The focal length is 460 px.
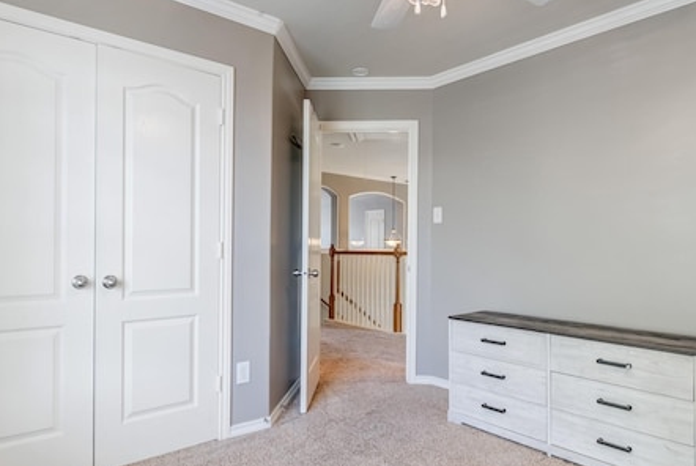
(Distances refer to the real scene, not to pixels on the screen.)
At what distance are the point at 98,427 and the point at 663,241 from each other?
2.97 m

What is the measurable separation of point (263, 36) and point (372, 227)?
8.59 meters

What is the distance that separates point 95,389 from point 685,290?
2.94 meters

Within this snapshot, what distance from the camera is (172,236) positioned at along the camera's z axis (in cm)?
244

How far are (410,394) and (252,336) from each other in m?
1.33

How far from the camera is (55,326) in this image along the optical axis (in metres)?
2.13

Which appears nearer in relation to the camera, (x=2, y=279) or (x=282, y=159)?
(x=2, y=279)

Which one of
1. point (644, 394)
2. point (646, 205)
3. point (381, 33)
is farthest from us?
point (381, 33)

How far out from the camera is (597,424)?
214cm

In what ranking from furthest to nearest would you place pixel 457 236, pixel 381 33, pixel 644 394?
pixel 457 236
pixel 381 33
pixel 644 394

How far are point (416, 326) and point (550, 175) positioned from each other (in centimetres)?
153

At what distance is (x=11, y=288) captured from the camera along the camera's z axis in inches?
80.4

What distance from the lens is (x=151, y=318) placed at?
239 centimetres

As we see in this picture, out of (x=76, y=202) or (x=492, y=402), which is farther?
(x=492, y=402)

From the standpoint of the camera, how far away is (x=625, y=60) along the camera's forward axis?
2533mm

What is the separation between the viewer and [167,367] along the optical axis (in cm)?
243

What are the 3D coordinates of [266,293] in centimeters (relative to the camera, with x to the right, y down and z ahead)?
(-48, 36, 277)

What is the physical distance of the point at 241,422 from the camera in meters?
2.65

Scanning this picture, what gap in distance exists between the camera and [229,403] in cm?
261

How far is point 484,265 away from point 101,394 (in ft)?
7.92

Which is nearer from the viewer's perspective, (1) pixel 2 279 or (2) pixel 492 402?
(1) pixel 2 279

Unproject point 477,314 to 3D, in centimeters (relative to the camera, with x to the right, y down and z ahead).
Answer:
(87, 54, 302)

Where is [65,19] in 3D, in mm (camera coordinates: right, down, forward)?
(-1258, -951, 2175)
